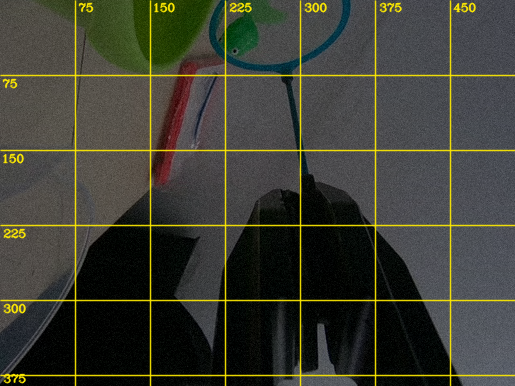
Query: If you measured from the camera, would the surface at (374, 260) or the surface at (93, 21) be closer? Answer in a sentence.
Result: The closer one is the surface at (374, 260).
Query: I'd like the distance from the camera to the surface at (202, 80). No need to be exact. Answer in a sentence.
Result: It's about 479 millimeters away.
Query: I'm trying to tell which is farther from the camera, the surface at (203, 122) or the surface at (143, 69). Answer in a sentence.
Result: The surface at (203, 122) sits farther back.
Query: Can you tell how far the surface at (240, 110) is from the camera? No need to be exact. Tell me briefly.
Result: About 680 millimeters.
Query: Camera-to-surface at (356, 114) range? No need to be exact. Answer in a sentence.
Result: The depth is 627 millimeters.
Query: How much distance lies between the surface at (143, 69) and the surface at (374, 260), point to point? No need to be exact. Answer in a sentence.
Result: The distance is about 139 millimeters.
